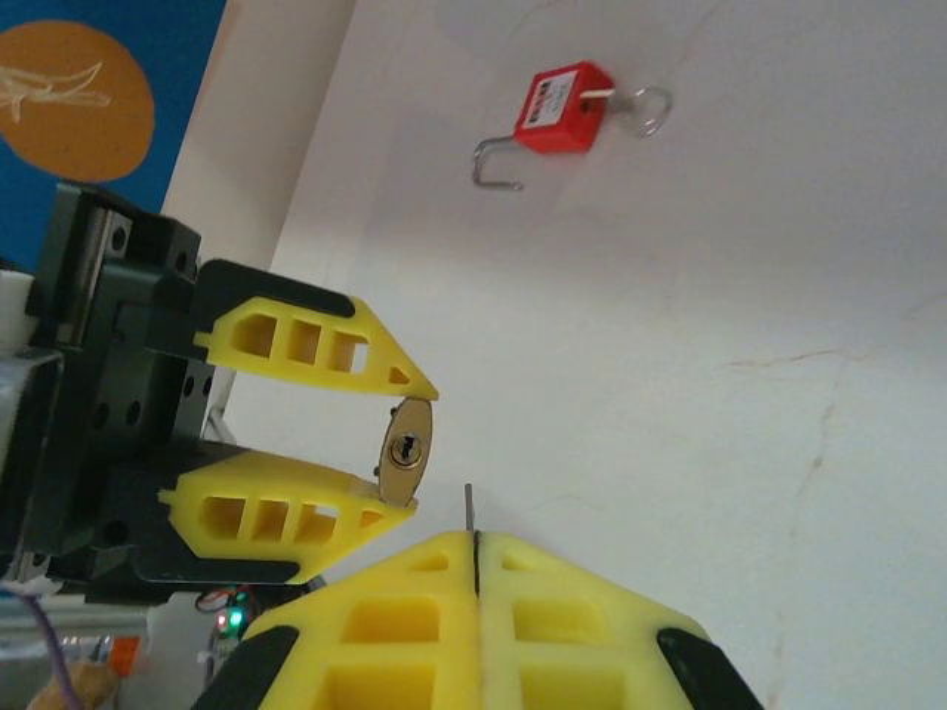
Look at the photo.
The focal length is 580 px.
> Would the padlock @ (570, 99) be close enough for the gripper fingertips to reach if they can move at most 200 mm in a straight line?
(A) No
(B) Yes
(A) No
> if the gripper shifts left, is it moving away from the small metal hook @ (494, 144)?
(A) No
(B) Yes
(B) Yes
> Avoiding the small metal hook: gripper up or down in frame?
(A) down
(B) up
(A) down
> Would the gripper fingertips undershoot the small metal hook given a forward move of 220 mm?
(A) No
(B) Yes
(B) Yes
